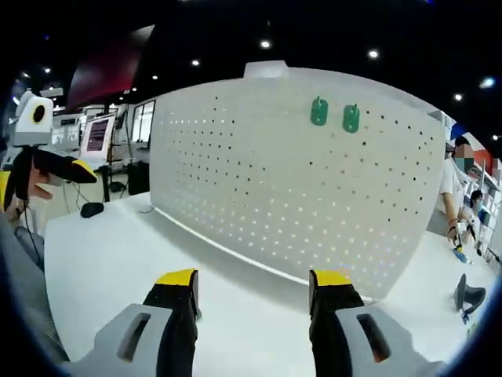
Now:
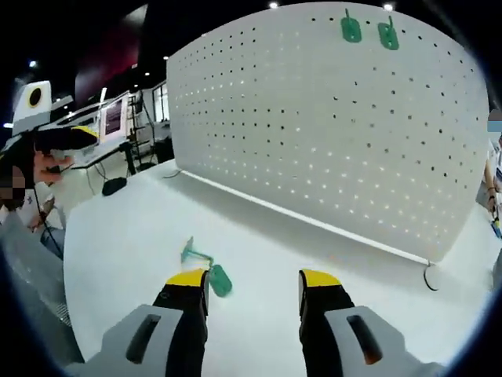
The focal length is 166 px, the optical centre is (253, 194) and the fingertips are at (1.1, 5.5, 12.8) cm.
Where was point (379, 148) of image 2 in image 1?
[339, 206]
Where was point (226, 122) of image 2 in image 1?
[202, 169]
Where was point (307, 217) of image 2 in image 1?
[265, 264]
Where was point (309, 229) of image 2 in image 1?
[265, 275]
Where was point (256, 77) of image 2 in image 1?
[232, 133]
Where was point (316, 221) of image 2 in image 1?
[272, 268]
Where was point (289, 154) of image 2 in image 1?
[255, 205]
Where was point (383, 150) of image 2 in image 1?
[344, 208]
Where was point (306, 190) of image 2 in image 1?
[274, 237]
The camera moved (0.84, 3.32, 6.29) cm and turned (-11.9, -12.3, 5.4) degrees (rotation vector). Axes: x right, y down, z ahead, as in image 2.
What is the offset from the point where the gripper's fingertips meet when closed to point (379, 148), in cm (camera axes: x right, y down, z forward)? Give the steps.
In image 1: (339, 206)
Lens distortion: too large to triangulate
Depth by eye ≈ 16.0 cm
Right of the camera ≈ 15.9 cm
Down from the camera ≈ -5.9 cm
From the fingertips = (right, down, depth) − fingertips = (15.9, -5.9, 16.0) − (1.1, 5.5, 12.8) = (14.8, -11.4, 3.2) cm
Is that point where the fingertips would close? no
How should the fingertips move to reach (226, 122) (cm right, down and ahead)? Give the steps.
In image 1: (202, 169)
Lens distortion: too large to triangulate
Depth by eye ≈ 29.4 cm
Right of the camera ≈ -5.2 cm
Down from the camera ≈ -13.8 cm
From the fingertips = (right, down, depth) − fingertips = (-5.2, -13.8, 29.4) − (1.1, 5.5, 12.8) = (-6.3, -19.3, 16.6) cm
Is that point where the fingertips would close? no
